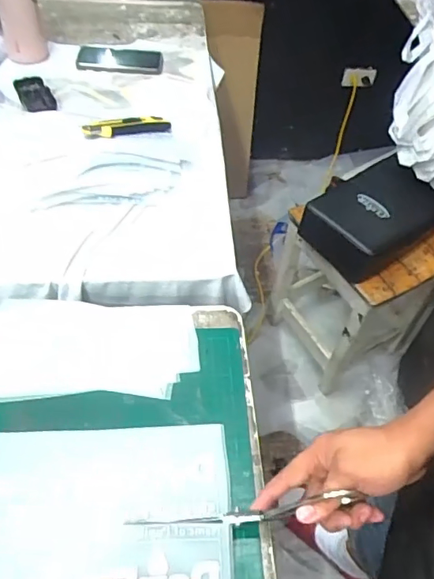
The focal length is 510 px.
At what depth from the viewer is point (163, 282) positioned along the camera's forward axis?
2.229 feet

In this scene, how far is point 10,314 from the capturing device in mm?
622

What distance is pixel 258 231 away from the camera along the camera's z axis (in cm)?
182.8

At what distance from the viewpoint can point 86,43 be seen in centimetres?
106.2

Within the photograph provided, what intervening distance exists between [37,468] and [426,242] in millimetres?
973

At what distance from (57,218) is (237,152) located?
1.201 m

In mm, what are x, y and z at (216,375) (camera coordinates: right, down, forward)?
(0, 99, 595)

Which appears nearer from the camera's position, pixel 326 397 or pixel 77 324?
pixel 77 324

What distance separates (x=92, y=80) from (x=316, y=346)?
0.875 m

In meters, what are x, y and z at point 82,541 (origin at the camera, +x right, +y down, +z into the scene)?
(-0.120, 0.224, 0.475)

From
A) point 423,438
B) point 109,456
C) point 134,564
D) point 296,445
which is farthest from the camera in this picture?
point 296,445

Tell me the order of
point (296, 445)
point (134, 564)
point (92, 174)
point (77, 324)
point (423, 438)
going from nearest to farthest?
1. point (423, 438)
2. point (134, 564)
3. point (77, 324)
4. point (92, 174)
5. point (296, 445)

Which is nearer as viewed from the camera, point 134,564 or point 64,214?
point 134,564

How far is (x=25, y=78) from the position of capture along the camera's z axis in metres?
0.908

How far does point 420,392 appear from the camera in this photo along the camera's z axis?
122.3 cm

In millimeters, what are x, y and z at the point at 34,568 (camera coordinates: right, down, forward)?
(-158, 240, 463)

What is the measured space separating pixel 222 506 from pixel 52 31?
39.75 inches

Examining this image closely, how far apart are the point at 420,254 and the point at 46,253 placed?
0.832 metres

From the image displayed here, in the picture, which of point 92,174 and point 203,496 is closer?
point 203,496

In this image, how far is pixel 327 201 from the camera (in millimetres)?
1110

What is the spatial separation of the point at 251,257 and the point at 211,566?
53.32 inches

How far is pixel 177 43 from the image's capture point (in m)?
1.061

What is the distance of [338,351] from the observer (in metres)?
1.311
